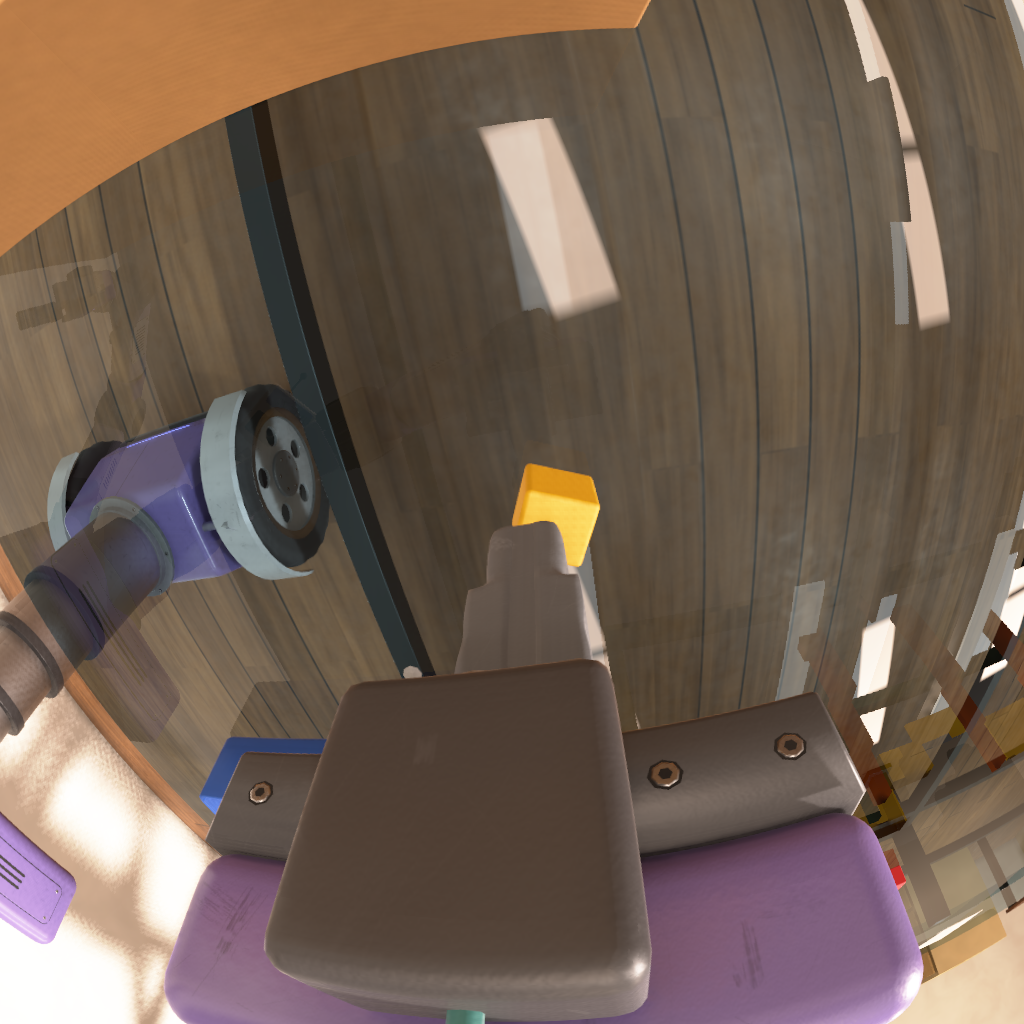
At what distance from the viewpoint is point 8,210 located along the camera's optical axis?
116 millimetres

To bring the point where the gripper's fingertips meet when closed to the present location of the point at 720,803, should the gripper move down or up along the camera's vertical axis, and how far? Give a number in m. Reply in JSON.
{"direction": "down", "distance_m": 0.021}

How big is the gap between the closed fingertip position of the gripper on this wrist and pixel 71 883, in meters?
0.62

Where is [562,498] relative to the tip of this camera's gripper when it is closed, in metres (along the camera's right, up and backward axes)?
(0.012, 0.020, -0.028)

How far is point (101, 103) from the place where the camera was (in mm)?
88

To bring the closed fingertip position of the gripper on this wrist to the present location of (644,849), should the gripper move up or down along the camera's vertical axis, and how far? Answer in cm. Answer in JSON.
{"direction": "down", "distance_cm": 2.5}

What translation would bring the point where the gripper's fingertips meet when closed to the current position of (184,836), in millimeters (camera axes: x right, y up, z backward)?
(-1696, -1659, -1784)

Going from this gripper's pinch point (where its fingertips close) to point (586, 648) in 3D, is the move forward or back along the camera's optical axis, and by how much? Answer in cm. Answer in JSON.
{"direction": "back", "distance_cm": 5.8}

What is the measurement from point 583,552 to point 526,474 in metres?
0.04

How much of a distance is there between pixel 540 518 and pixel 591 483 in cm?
2.9

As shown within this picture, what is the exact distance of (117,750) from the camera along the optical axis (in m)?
1.71

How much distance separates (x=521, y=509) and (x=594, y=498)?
0.090ft

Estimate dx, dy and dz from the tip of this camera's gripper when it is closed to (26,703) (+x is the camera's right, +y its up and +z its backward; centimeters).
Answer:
(-61.8, -22.6, -26.2)

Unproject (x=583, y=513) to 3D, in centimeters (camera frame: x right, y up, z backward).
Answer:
(2.6, -0.1, -18.7)

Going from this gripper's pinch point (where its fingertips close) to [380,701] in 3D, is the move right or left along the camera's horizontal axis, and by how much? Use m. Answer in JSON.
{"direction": "left", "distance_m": 0.021}

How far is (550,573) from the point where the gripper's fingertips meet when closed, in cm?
3.3

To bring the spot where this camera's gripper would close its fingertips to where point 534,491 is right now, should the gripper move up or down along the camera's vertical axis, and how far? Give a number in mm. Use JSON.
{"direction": "up", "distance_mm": 23}

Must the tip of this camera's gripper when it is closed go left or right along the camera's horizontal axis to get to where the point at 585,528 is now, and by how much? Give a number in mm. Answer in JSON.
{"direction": "right", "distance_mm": 21}

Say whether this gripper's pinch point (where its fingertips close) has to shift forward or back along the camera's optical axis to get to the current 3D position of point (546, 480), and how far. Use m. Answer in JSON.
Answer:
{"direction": "forward", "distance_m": 0.038}

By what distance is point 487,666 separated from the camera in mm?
100
